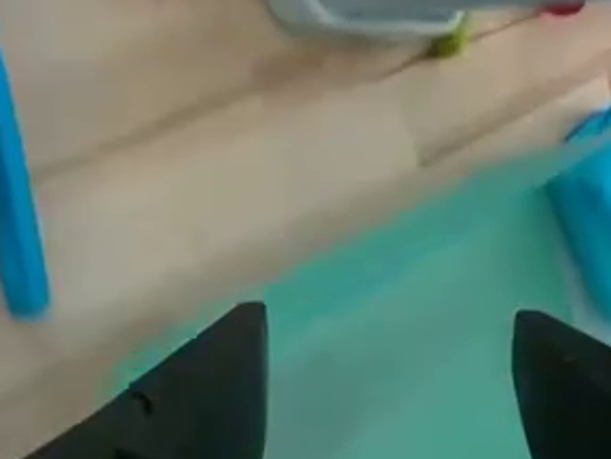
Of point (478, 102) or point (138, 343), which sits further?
point (478, 102)

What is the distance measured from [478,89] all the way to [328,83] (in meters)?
0.087

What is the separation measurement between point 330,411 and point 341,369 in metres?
0.017

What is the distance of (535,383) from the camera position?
0.310 ft

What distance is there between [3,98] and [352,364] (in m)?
0.160

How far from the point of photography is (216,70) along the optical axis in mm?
246

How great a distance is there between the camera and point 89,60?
0.222 metres

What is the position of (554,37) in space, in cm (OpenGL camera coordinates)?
(13.1, 10.1, -35.1)

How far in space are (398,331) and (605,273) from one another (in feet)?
0.437

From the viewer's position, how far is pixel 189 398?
0.242 ft

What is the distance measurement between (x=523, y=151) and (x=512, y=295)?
0.235 ft

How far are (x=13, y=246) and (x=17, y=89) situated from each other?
0.158ft

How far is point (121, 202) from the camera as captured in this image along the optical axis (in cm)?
22.7

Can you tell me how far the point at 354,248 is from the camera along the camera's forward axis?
278mm

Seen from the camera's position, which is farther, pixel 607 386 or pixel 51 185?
pixel 51 185

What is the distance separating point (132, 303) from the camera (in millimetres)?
230

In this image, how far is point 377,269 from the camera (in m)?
0.284

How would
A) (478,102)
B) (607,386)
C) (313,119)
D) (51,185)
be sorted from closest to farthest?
(607,386), (51,185), (313,119), (478,102)

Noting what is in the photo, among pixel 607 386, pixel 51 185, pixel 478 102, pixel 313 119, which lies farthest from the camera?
pixel 478 102

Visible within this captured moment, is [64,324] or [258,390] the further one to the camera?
[64,324]

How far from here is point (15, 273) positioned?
0.203 metres

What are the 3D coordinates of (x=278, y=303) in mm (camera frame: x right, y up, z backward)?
(-10, -28, -259)

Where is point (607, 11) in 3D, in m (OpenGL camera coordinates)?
(0.172, 0.124, -0.377)
